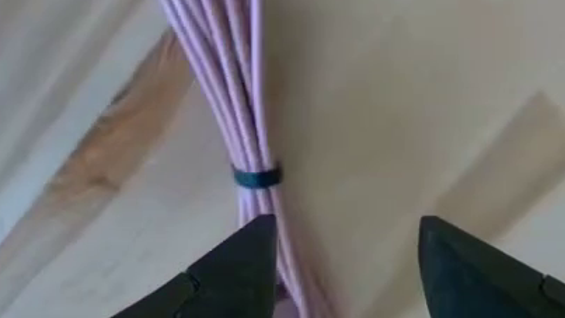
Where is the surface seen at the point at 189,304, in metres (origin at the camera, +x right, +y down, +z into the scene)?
(-0.013, 0.020, 0.063)

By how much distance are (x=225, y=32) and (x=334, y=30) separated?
0.104 ft

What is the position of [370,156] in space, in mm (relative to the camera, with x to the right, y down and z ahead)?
(27, -1, 136)

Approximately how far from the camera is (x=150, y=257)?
13.7cm

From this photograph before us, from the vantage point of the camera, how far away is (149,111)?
0.124 meters

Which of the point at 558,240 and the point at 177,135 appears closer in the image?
the point at 177,135

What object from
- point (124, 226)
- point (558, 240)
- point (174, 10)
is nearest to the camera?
point (174, 10)

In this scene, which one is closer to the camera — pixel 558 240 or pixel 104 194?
pixel 104 194

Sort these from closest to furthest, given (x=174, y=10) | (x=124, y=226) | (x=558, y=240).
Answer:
(x=174, y=10), (x=124, y=226), (x=558, y=240)

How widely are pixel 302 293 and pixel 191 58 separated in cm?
7.5

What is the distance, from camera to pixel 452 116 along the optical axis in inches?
5.35

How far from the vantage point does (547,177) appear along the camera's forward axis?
0.480ft

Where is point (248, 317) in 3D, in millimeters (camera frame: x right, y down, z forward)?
(-5, 26, 75)

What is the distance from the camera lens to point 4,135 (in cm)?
12.1

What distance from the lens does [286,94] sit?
128mm

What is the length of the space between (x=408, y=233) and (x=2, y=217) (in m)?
0.120

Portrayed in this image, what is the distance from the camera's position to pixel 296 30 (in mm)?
123

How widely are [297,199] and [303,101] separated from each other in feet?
0.098

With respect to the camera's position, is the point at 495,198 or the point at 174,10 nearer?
the point at 174,10

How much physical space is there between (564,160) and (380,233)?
2.61 inches

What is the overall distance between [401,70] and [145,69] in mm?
71

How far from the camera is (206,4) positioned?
0.352 feet

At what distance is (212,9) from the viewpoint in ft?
0.354
